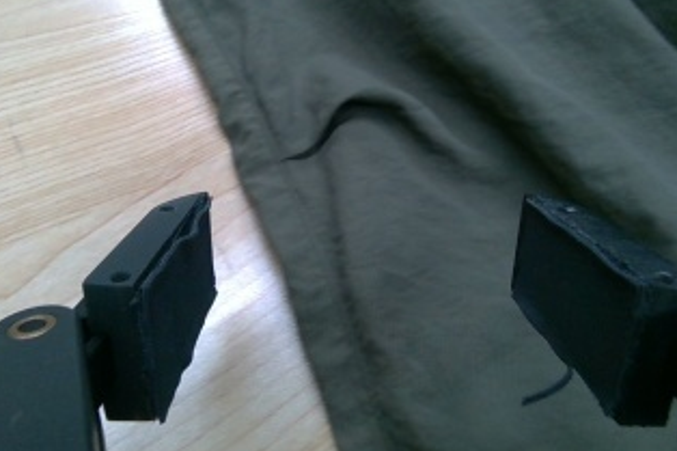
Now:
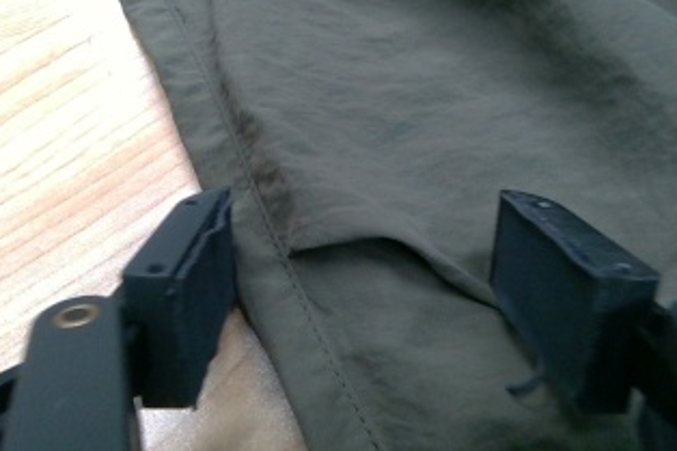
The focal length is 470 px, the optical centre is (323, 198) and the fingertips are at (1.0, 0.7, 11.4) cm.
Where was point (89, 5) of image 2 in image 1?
[199, 164]
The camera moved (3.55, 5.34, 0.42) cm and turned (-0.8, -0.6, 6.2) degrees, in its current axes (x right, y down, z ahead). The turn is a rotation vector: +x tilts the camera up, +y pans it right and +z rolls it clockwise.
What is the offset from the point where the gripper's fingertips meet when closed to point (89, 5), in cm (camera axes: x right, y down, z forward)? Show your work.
Same point in image 1: (199, 164)
Lens distortion: small
Without the rotation = (199, 164) rotated by (0.8, 0.6, -6.2) degrees = (201, 171)
Parallax in y = 171 - 5 = 166 px
Pixels from centre = 171 - 198 = -27 px
Depth = (focal length * move down - pixels from centre * move ahead) / parallax = (470 * 5.34 - (-27) * 0.42) / 166 = (2509.8 - (-11.34)) / 166 = 2521.14 / 166 = 15.2 cm
Right of the camera = (x - centre x) * depth / focal length = (89 - 323) * 15.2 / 470 = -7.6 cm
Down from the camera = (y - centre y) * depth / focal length = (5 - 198) * 15.2 / 470 = -6.2 cm
From the fingertips = (right, down, depth) - fingertips = (-7.6, -6.2, 15.2) - (1.0, 0.7, 11.4) = (-8.6, -6.9, 3.8) cm
Would closing now pinch that exact spot? no
